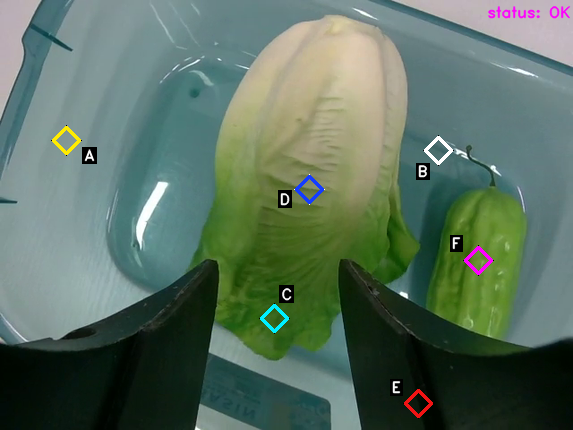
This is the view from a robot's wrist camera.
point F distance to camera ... 0.208 meters.
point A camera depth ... 0.279 meters.
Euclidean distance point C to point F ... 0.126 meters.
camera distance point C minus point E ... 0.121 meters.
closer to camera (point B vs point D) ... Point D.
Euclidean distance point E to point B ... 0.223 meters.
